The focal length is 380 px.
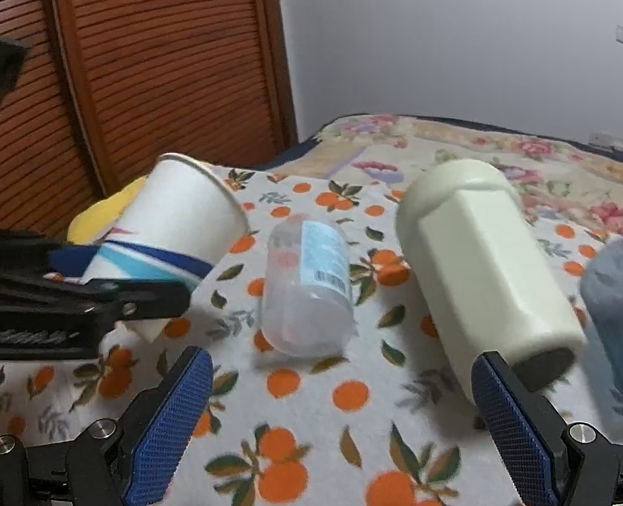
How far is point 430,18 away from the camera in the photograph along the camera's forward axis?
1657 millimetres

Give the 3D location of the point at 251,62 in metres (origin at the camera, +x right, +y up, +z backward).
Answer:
(-0.202, 0.605, -1.107)

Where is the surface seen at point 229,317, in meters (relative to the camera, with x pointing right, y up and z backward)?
(-0.058, -0.046, -0.267)

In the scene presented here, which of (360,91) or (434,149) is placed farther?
(360,91)

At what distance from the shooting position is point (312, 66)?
2.157 metres

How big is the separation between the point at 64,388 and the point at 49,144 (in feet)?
2.142

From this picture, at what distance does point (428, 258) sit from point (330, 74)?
221.4 centimetres

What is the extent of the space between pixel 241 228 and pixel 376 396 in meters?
0.120

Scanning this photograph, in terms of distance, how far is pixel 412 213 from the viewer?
0.229m

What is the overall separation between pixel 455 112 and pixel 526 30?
2.052 ft

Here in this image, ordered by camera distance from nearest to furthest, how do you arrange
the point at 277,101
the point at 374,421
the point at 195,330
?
the point at 374,421, the point at 195,330, the point at 277,101

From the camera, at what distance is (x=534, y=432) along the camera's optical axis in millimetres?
70

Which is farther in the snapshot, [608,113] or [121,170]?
[608,113]

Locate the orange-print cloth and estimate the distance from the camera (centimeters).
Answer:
(353,459), 17.4 centimeters

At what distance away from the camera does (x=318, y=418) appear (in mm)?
196

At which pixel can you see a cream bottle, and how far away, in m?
(483,275), 0.171 m

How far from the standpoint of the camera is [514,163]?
0.981 meters

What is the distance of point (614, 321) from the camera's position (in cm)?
16.7

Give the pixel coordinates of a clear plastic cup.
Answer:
(306, 287)

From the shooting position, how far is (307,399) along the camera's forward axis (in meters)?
0.207
